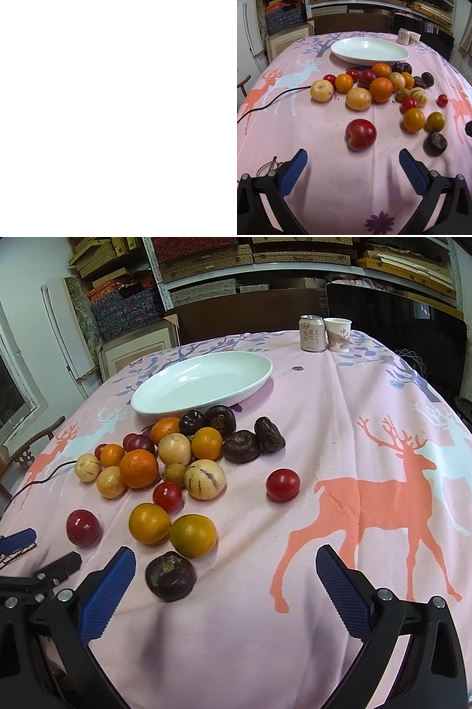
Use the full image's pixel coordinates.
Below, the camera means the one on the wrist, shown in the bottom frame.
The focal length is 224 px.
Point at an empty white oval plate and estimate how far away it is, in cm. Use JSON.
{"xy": [203, 382], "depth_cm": 40.0}
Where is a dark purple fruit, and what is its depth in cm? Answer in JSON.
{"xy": [170, 575], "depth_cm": 15.6}
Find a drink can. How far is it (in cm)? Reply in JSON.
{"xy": [312, 334], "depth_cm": 40.9}
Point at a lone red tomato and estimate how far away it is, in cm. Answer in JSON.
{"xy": [282, 485], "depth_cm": 19.2}
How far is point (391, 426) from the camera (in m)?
0.23
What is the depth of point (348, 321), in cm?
37.7
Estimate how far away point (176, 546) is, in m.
0.17
